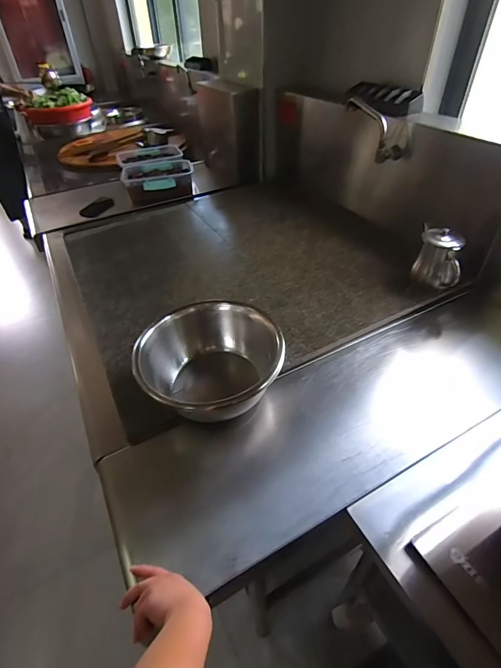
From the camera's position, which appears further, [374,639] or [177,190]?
[177,190]

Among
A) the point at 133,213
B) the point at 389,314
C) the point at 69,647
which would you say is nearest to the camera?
the point at 389,314

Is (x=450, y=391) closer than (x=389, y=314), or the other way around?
(x=389, y=314)

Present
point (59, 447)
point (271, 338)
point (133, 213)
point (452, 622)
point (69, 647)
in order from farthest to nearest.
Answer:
point (59, 447) > point (133, 213) > point (69, 647) > point (271, 338) > point (452, 622)

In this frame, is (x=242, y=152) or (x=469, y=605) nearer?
(x=469, y=605)

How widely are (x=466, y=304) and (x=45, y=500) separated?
1.770m

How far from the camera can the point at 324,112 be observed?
204.3cm

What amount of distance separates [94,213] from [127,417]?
1.109 metres

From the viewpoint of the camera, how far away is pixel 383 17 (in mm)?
1099

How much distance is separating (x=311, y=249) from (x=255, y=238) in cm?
20.7

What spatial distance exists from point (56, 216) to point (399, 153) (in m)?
1.327

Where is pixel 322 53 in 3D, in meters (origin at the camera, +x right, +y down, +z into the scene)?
(0.257, -1.008, 1.289)

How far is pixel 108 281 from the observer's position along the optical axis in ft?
3.573

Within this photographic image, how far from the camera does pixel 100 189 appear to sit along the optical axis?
166.8 cm

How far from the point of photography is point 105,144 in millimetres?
2128

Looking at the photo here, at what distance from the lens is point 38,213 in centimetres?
152.7

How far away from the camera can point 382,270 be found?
106.2 centimetres

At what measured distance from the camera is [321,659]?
1044 mm

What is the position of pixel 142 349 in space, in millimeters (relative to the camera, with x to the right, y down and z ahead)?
(-210, 31, 701)

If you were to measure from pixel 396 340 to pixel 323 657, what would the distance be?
3.106 ft

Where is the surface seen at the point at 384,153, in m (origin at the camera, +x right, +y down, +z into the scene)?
(0.395, -0.532, 1.057)

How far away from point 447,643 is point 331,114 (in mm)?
2267

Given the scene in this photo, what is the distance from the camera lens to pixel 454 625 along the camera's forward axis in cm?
48.9
